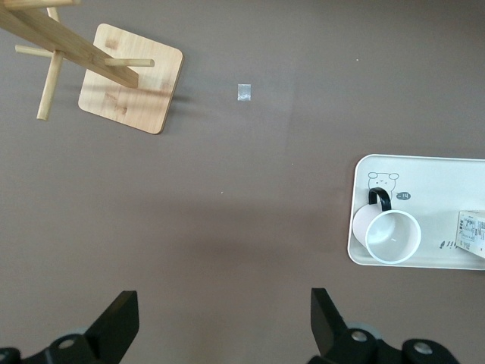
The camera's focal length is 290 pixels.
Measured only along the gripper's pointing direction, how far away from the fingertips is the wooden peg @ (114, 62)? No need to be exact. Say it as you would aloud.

two hundred fifty-one millimetres

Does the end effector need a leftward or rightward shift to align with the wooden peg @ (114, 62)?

left

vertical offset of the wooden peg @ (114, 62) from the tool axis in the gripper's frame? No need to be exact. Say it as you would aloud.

up two hundred eight millimetres

